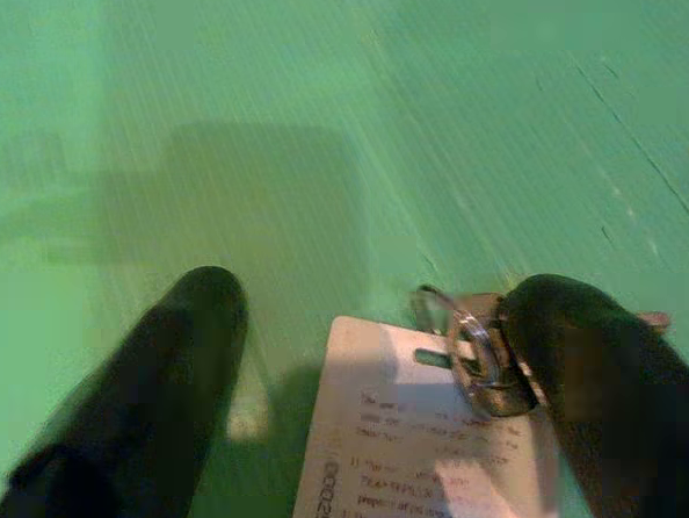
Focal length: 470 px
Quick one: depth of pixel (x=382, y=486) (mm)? 91
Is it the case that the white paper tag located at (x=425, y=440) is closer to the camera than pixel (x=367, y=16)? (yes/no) Yes
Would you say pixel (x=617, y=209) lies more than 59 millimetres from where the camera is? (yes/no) Yes
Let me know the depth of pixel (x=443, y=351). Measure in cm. 10
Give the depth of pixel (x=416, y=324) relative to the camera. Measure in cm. 10
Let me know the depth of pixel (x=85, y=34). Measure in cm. 13
